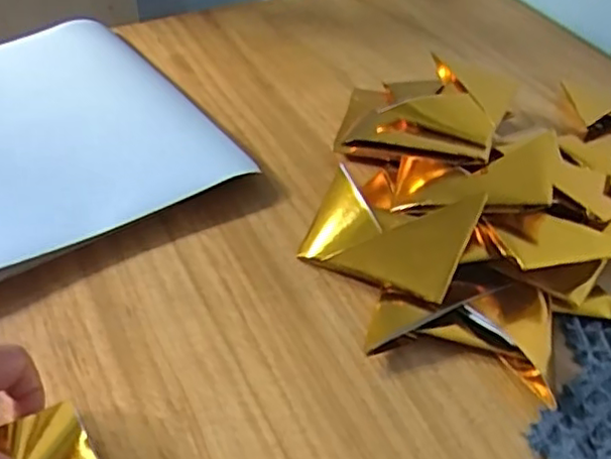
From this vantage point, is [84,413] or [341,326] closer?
[84,413]

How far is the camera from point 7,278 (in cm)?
38.4

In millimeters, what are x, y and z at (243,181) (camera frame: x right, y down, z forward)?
(-43, -33, 450)

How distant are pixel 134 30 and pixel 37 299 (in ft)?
1.014

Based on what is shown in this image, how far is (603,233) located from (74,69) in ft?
1.332

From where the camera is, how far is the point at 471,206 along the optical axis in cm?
40.3

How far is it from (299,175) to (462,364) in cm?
17.7

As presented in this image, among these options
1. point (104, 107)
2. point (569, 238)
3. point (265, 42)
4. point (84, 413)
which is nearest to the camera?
point (84, 413)

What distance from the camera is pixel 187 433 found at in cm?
33.5

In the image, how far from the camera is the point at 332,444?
1.109 feet

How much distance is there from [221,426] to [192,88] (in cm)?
29.7

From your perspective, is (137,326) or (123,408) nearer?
(123,408)

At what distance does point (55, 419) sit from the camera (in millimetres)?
323

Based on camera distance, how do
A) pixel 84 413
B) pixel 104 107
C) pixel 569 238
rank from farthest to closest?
1. pixel 104 107
2. pixel 569 238
3. pixel 84 413

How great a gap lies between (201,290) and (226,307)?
0.068 ft

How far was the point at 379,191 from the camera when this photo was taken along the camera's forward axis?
48.4cm

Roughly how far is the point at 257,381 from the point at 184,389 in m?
0.039

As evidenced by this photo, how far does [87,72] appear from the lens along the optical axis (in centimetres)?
52.8

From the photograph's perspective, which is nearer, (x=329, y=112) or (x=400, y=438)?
(x=400, y=438)

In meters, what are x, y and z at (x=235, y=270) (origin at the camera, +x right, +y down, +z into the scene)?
(-0.043, 0.025, 0.409)

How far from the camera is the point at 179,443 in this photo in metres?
0.331

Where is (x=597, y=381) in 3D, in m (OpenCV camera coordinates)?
(0.154, 0.080, 0.366)

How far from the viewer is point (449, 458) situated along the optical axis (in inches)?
13.25
